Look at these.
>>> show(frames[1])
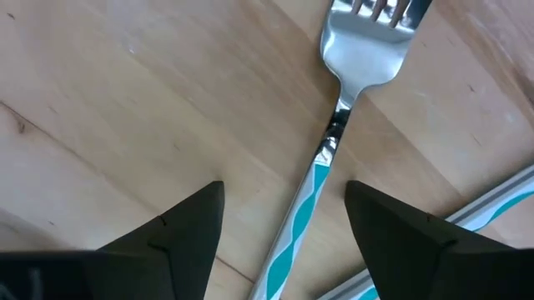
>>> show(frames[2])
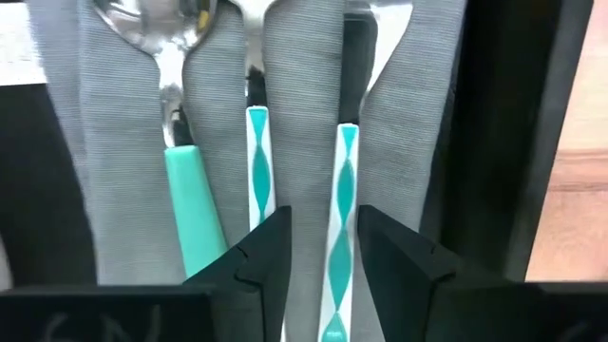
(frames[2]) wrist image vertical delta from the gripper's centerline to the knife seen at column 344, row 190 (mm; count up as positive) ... 13
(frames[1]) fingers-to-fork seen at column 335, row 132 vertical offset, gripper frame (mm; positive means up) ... 28
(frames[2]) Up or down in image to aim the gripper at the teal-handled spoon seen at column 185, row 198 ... up
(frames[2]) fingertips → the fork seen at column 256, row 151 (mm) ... 36
